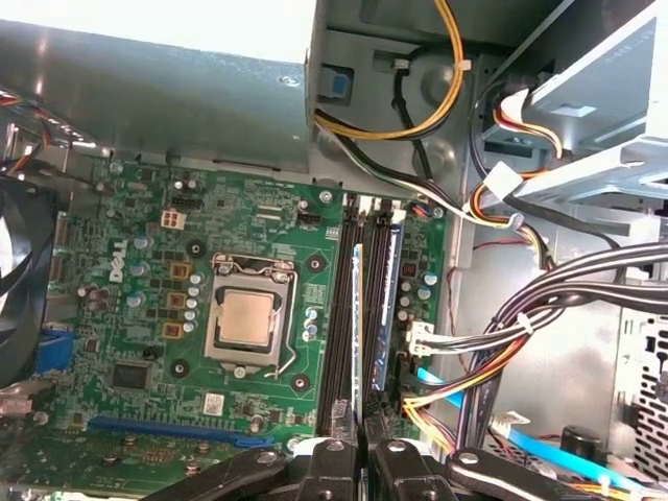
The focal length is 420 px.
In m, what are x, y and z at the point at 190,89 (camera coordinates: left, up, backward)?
(0.053, 0.063, -0.154)

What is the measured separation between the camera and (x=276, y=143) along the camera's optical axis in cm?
21.1

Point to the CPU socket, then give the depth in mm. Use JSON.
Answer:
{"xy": [249, 318], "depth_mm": 254}

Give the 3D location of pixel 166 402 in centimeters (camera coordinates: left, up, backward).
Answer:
(10.3, -9.1, -25.5)

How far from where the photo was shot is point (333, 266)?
10.41 inches

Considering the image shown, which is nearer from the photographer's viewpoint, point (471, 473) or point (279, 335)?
point (471, 473)

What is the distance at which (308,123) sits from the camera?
0.18 meters

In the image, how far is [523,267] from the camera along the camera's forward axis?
28.8 centimetres

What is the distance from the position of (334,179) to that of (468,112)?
0.338 ft

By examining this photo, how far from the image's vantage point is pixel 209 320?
0.25m

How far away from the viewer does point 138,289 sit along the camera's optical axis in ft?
0.84

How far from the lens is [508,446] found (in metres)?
0.23

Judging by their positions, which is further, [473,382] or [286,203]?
[286,203]

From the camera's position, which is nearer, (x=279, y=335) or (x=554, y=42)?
(x=554, y=42)

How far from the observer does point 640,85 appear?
18.1 centimetres

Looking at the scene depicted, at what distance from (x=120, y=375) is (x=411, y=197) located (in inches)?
8.42

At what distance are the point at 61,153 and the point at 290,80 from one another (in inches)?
6.43

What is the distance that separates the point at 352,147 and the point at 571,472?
225mm
